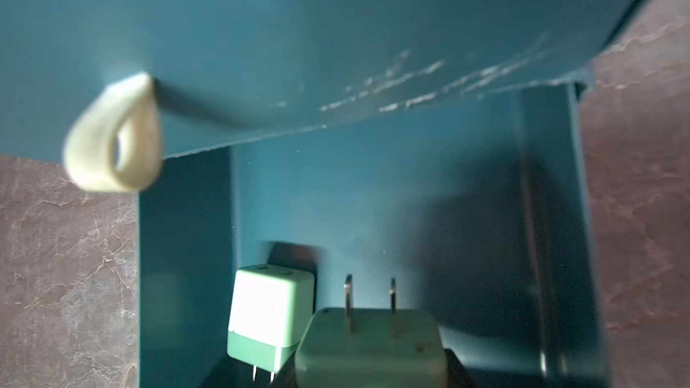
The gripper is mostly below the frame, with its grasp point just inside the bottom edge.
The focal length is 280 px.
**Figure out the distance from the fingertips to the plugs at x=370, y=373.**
Approximately 2.7 centimetres

